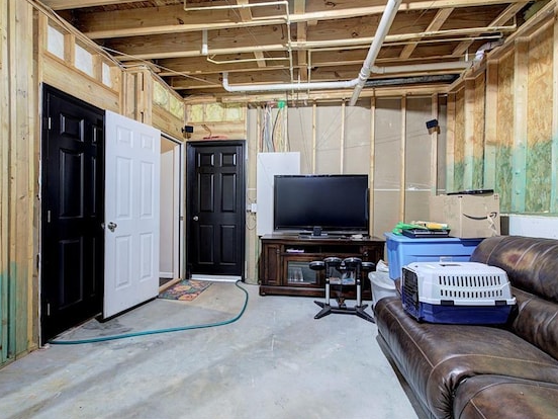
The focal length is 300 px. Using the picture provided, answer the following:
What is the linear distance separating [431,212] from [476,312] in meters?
2.19

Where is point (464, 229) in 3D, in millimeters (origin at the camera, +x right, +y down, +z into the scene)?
(1791, 190, 3019)

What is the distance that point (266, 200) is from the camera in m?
4.38

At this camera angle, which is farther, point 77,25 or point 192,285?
point 192,285

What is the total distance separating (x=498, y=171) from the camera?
3.22m

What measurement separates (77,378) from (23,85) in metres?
2.11

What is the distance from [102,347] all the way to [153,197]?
1.71m

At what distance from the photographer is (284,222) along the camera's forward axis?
4029mm

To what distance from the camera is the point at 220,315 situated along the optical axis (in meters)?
3.13

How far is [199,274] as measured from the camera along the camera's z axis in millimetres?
4602

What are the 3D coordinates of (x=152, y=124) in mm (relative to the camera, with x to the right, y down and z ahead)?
(-1556, -1031, 3600)

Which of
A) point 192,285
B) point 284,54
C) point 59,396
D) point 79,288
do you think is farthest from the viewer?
point 192,285

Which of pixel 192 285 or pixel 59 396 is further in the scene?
pixel 192 285

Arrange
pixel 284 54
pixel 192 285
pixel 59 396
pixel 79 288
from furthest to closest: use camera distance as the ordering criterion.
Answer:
pixel 192 285, pixel 284 54, pixel 79 288, pixel 59 396

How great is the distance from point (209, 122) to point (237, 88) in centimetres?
92

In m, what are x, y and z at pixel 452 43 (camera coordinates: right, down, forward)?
(1.85, -1.78, 3.32)

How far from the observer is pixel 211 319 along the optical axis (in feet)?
9.87

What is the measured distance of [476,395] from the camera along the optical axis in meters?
1.17

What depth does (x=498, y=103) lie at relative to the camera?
322cm

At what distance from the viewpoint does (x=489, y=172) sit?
330cm

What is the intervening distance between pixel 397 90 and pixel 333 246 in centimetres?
229

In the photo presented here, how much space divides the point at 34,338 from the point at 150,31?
2.79 m

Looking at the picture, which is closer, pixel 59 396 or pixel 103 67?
pixel 59 396
